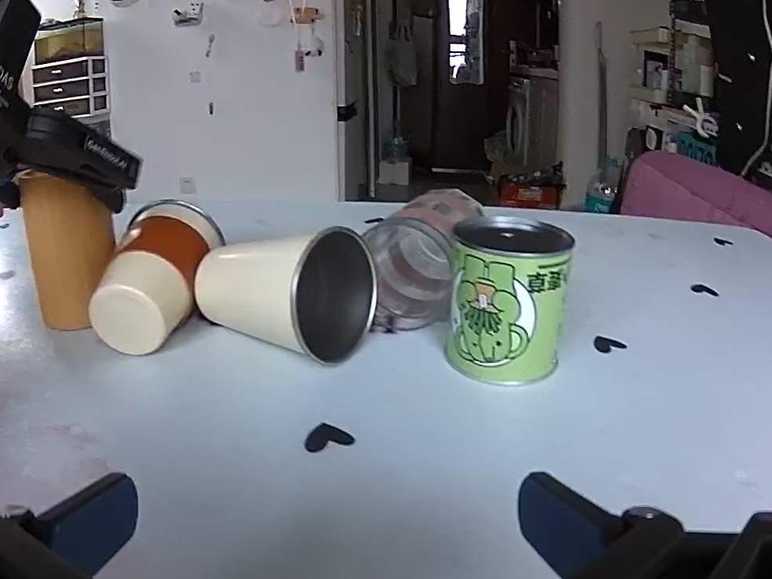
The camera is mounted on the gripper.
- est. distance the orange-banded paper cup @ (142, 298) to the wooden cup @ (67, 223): 0.10 meters
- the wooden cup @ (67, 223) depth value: 0.38 meters
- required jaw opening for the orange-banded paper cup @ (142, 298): 0.06 meters
